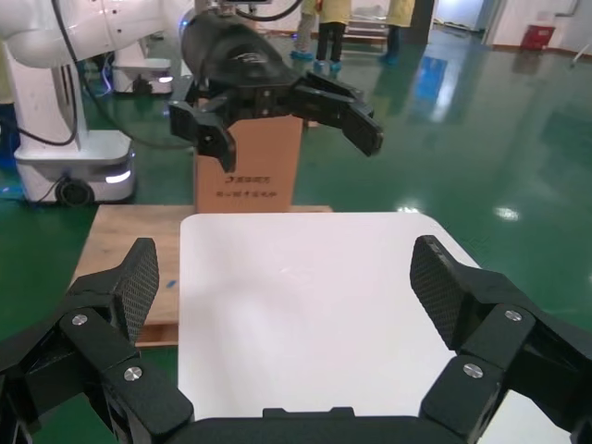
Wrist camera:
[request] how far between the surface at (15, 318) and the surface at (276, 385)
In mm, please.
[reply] approx 1281 millimeters
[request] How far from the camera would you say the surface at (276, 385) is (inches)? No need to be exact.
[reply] Its depth is about 22 inches.
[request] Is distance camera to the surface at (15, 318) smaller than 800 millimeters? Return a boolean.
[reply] false
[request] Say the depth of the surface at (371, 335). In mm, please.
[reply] Close to 646 millimeters.
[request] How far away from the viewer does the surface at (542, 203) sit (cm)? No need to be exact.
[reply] 256 centimeters or so.
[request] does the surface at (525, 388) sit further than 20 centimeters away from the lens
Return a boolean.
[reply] false
